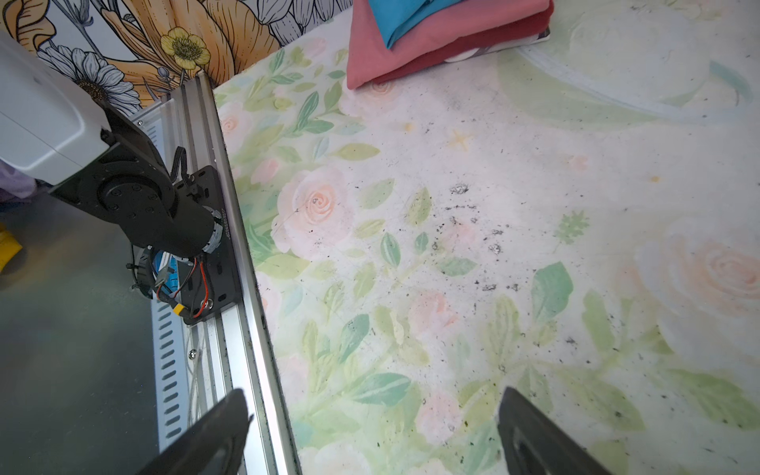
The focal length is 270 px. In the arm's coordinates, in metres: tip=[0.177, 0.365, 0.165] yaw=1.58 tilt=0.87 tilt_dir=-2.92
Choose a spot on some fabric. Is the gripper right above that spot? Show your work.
Fabric: pixel (471, 17)
Going straight down, the gripper lands at: (413, 378)
Offset right in the picture: about 0.087 m
Offset up in the picture: about 0.326 m
Picture right, in the arm's axes = (cos(yaw), sin(yaw)) = (cos(1.58), sin(1.58)) = (-0.009, 1.000)
Picture up, in the arm's axes = (-sin(yaw), cos(yaw)) = (-1.000, -0.009)
Move = offset right * picture right + offset up * picture up = 0.087 * (-0.009, 1.000) + 0.326 * (-1.000, -0.009) = (-0.327, 0.084) m
Target = tip + move = (0.177, 0.365) + (-0.327, 0.084) = (-0.150, 0.449) m
Distance to move = sqrt((-0.327)^2 + 0.084^2) = 0.338 m
Lined up (within 0.02 m)? 0.338 >= 0.02, so no
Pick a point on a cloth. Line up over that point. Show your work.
Cloth: pixel (529, 27)
Going straight down, the gripper lands at: (413, 378)
Offset right in the picture: about 0.150 m
Offset up in the picture: about 0.332 m
Picture right, in the arm's axes = (cos(yaw), sin(yaw)) = (cos(1.58), sin(1.58)) = (-0.009, 1.000)
Picture up, in the arm's axes = (-sin(yaw), cos(yaw)) = (-1.000, -0.009)
Move = offset right * picture right + offset up * picture up = 0.150 * (-0.009, 1.000) + 0.332 * (-1.000, -0.009) = (-0.333, 0.147) m
Target = tip + move = (0.177, 0.365) + (-0.333, 0.147) = (-0.156, 0.512) m
Distance to move = sqrt((-0.333)^2 + 0.147^2) = 0.364 m
Lined up already (within 0.02 m)? 0.364 >= 0.02, so no
